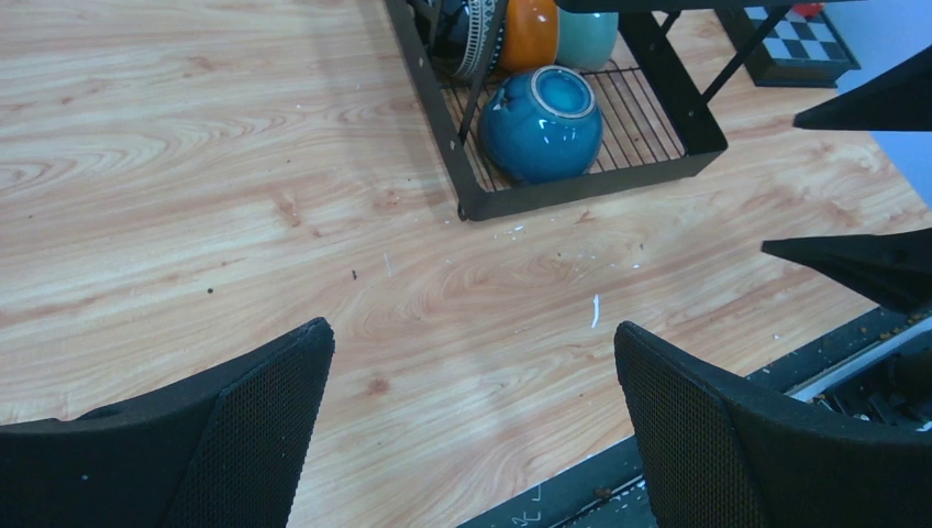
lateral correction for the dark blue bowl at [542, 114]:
right
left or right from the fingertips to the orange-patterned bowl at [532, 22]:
right
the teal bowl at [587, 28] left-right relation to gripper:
right
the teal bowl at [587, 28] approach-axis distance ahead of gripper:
402 mm
